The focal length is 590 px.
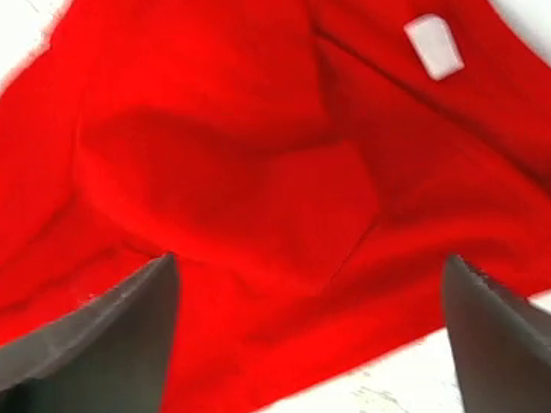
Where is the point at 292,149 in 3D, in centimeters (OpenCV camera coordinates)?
(0.8, -2.8, 29.1)

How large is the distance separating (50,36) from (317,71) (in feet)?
0.578

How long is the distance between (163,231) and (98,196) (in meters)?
0.060

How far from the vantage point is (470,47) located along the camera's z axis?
24.5 centimetres

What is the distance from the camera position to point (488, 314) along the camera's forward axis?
0.359 feet

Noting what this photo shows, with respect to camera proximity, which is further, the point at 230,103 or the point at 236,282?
the point at 236,282

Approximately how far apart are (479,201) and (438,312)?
5.8 centimetres

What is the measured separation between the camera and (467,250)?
0.259m

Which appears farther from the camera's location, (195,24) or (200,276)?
(200,276)

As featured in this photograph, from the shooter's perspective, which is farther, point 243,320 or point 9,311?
point 9,311

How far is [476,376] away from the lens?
0.119 meters

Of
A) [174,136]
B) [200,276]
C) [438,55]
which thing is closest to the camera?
[438,55]

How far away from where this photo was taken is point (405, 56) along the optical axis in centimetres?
25.9

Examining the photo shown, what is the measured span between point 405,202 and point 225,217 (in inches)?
3.62

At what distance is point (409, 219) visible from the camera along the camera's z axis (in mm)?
274

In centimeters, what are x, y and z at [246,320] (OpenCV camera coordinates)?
(-1.5, 6.3, 33.1)

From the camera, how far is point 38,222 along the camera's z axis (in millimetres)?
394

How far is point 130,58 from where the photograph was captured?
0.317 m

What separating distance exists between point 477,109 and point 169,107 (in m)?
0.156

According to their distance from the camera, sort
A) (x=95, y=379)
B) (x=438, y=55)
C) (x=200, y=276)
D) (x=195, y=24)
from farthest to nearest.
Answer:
(x=200, y=276) → (x=195, y=24) → (x=438, y=55) → (x=95, y=379)

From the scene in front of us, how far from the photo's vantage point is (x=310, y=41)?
0.895 feet

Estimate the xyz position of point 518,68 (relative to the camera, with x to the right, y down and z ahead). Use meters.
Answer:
(0.101, -0.058, 0.238)

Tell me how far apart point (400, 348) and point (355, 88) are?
131 mm
